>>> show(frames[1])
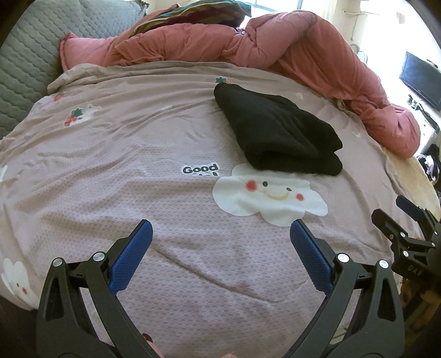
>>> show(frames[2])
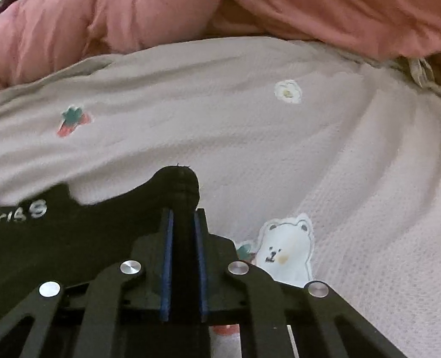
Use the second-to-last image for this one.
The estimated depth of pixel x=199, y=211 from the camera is 0.172 m.
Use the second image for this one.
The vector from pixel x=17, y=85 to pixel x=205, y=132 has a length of 0.373 m.
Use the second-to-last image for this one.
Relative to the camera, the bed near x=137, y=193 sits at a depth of 0.172 m.
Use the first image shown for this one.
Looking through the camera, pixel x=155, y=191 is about 0.178 m away.
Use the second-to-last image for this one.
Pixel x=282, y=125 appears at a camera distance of 0.237 m.
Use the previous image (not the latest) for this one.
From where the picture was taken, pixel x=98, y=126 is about 0.258 m away.
